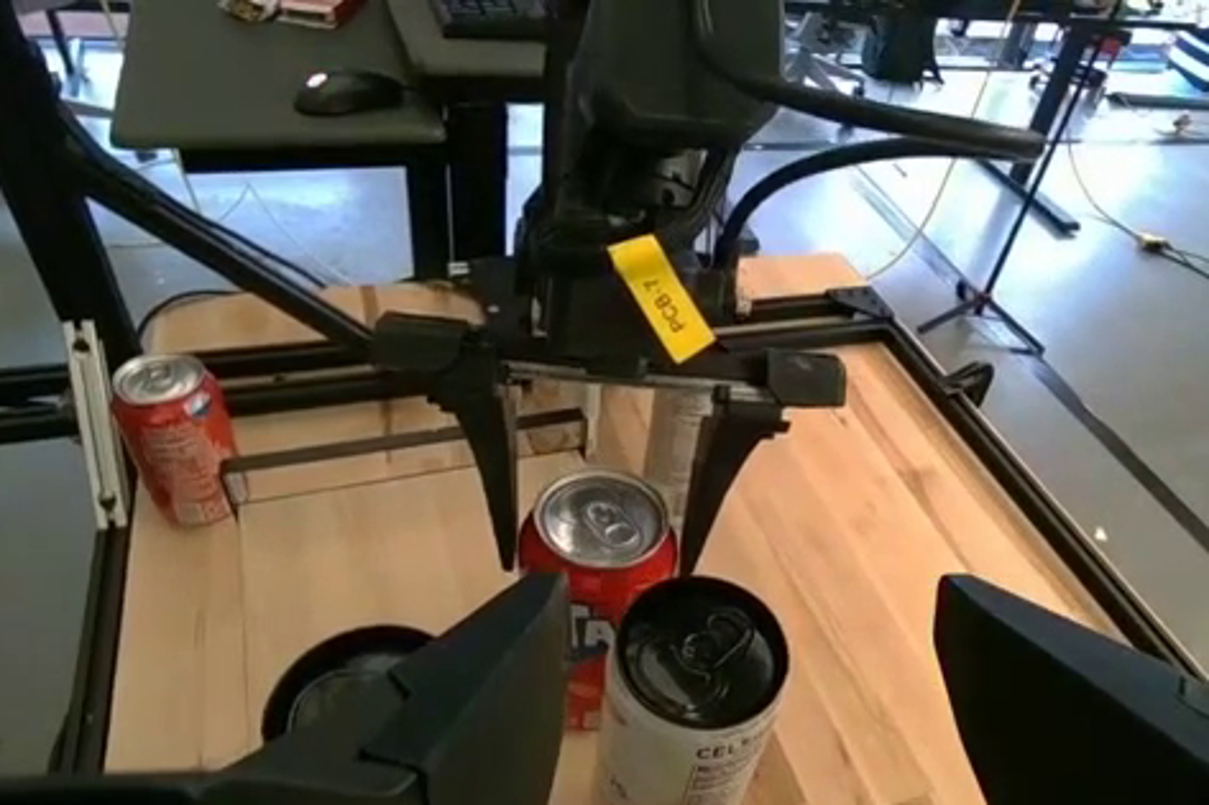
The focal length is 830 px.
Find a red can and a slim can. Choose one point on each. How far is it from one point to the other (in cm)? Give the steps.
Red can: at (175, 422), depth: about 55.3 cm
Slim can: at (701, 652), depth: about 25.6 cm
Offset across the image: about 36.3 cm
Depth offset = 55.3 - 25.6 = 29.7 cm
Total distance = sqrt(offset across the image^2 + depth offset^2) = sqrt(36.3^2 + 29.7^2) = 46.9 cm
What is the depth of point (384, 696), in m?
0.07
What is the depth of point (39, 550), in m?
1.56
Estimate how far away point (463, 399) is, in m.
0.31
